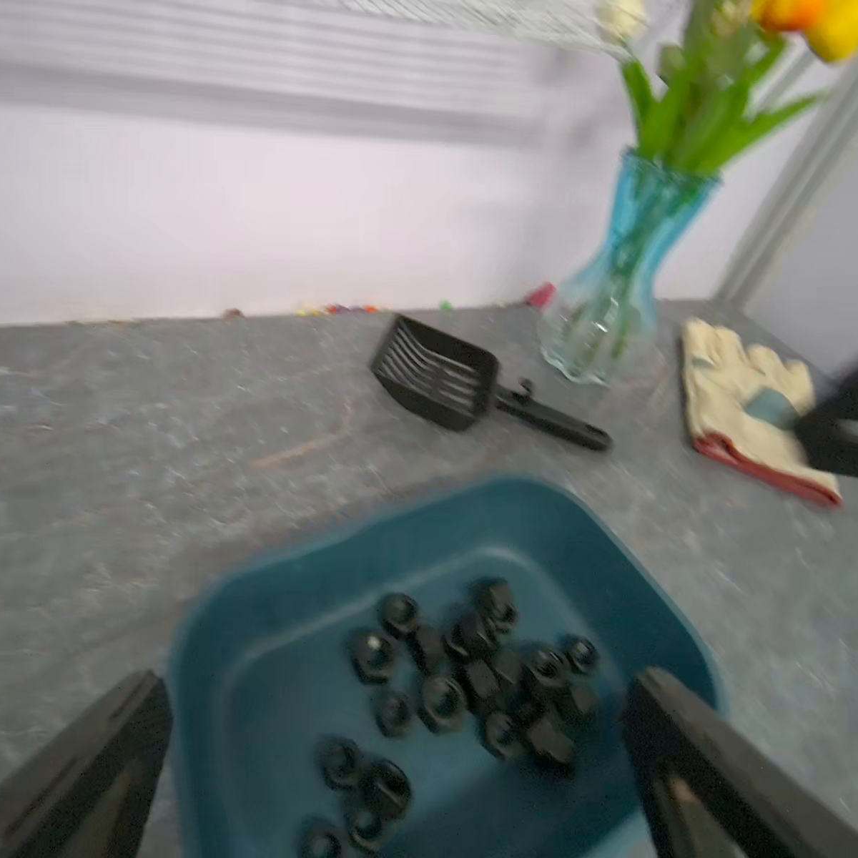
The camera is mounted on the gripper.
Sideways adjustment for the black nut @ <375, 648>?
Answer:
left: 0.007 m
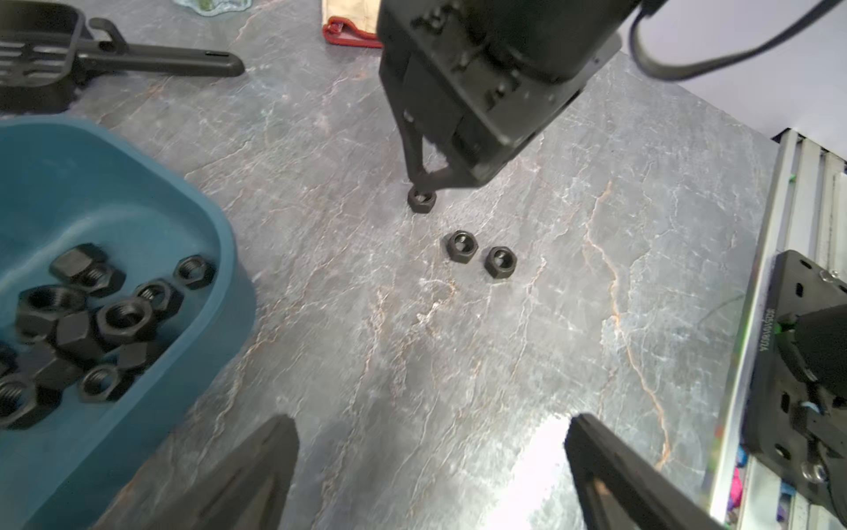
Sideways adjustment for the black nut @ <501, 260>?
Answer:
right: 0.058 m
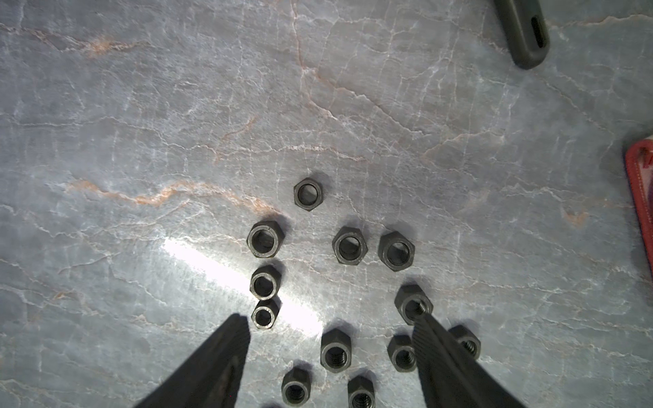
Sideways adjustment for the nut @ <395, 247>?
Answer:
right: 0.050 m
